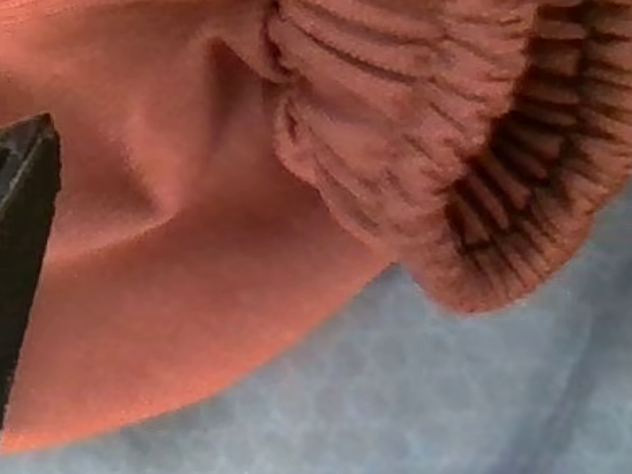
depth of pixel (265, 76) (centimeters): 13
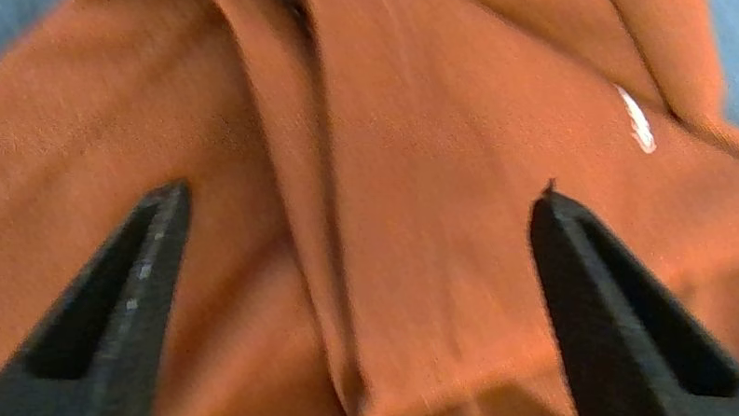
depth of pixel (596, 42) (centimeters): 17
